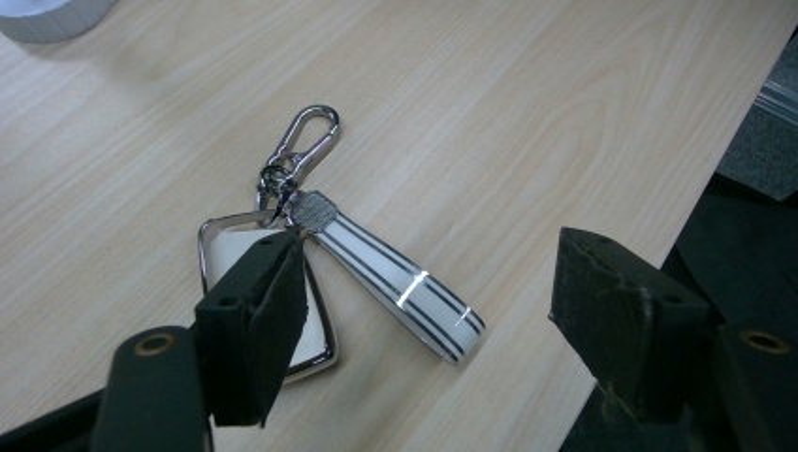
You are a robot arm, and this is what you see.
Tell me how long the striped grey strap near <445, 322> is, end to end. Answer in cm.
9.1
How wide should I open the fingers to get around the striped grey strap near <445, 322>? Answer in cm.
1.7
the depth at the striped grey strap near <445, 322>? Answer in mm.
143
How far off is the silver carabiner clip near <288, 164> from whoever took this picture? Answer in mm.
185
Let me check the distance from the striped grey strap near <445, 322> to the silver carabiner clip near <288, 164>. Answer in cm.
9.9
